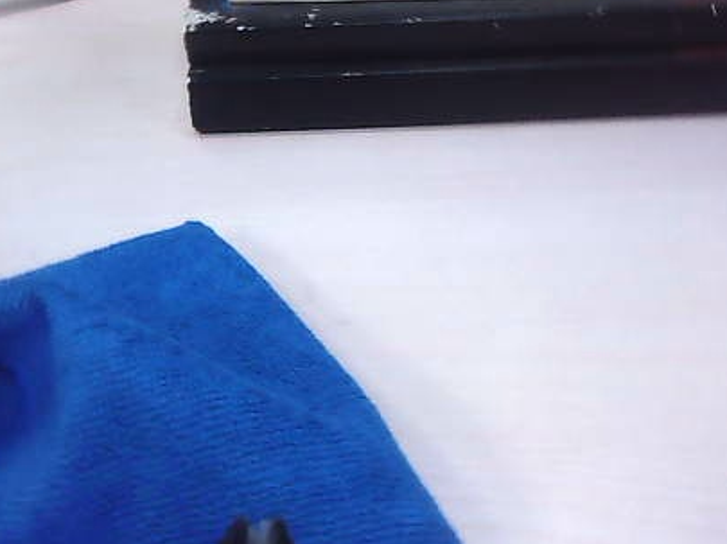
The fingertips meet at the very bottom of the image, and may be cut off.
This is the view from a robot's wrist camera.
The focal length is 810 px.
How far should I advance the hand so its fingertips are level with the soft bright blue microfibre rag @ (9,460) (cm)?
8.9 cm
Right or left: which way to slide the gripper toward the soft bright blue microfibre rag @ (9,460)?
left
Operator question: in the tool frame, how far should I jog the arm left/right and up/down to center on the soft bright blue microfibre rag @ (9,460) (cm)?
left 8.0 cm, down 9.0 cm
